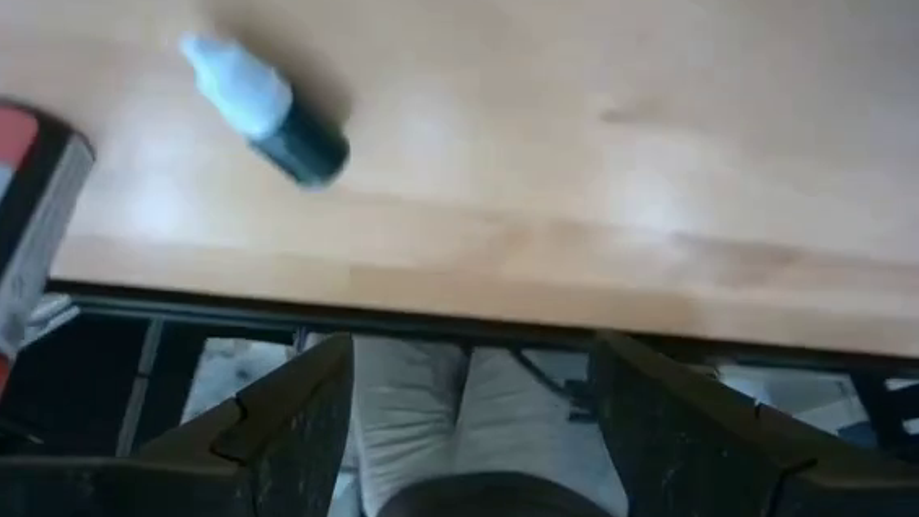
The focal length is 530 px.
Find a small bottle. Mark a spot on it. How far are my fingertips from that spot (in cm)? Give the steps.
Where the fingertips would meet: at (455, 353), depth: about 11.0 cm
Small bottle: at (241, 83), depth: about 12.8 cm
Forward = object depth - fingertip depth = 12.8 - 11.0 = 1.8 cm
Right of the fingertips: about -5.0 cm
Down from the fingertips: about -6.2 cm
Straight-line distance = sqrt(forward^2 + right^2 + down^2) = sqrt(1.8^2 + (-5.0)^2 + (-6.2)^2) = 8.2 cm
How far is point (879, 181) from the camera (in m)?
0.174
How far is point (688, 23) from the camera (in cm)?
12.5
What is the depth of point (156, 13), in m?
0.130
